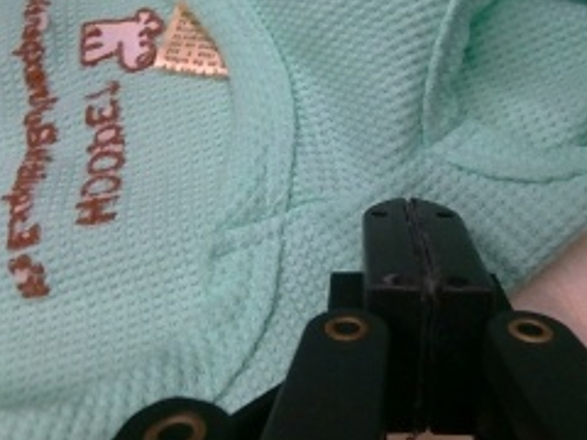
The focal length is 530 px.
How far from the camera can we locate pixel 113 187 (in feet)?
0.39

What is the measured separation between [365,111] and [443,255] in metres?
0.04

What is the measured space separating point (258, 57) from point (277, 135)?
24 mm

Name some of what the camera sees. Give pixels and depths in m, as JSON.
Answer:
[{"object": "shirt", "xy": [57, 94], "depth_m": 0.143}]

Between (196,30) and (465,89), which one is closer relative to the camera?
(465,89)

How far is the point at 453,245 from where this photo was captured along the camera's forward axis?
0.08 meters

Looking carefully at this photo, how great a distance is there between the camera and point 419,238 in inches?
3.24

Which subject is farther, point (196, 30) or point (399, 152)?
point (196, 30)

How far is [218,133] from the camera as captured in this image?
12.0 cm

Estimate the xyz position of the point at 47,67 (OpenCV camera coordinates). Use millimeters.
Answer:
(-65, -41, 149)

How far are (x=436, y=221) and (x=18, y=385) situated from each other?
0.08 meters

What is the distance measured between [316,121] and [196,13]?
5.1cm

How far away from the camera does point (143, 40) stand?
0.473 ft

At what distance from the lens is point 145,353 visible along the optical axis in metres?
0.10

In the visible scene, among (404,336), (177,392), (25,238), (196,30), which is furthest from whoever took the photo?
(196,30)

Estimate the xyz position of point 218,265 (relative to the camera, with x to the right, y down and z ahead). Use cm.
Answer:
(-1.3, 0.8, 10.0)

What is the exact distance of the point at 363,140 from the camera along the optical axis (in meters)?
0.10

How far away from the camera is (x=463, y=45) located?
96mm
